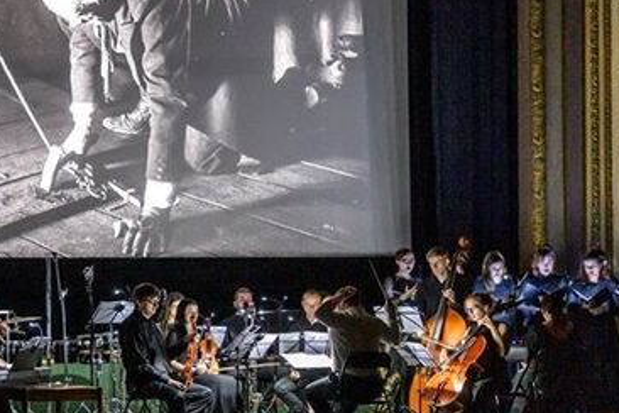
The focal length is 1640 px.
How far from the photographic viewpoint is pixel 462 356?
40.4 feet

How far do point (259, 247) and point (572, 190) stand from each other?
3.05 meters

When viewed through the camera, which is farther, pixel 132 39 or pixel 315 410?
pixel 132 39

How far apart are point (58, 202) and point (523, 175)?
4.61 metres

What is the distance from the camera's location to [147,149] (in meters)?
15.7

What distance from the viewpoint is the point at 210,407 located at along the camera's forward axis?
12.3 meters

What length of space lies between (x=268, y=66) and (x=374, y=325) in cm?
473

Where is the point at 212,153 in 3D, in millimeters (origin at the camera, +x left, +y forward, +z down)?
(938, 15857, -514)

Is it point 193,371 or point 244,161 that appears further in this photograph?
point 244,161

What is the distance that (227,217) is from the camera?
1587cm

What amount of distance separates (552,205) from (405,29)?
89.8 inches

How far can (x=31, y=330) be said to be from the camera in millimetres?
14989

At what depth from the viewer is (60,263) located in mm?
15402

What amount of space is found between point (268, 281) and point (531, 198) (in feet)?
8.88

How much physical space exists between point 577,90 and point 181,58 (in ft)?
12.5

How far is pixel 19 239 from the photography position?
15.3 metres

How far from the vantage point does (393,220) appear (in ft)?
54.2

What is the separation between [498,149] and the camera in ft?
54.1

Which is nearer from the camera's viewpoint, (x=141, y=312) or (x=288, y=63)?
(x=141, y=312)

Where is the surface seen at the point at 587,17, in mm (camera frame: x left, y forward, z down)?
(-2633, 15812, -1793)

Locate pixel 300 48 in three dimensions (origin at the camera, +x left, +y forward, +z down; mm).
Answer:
(92, 16190, -1556)
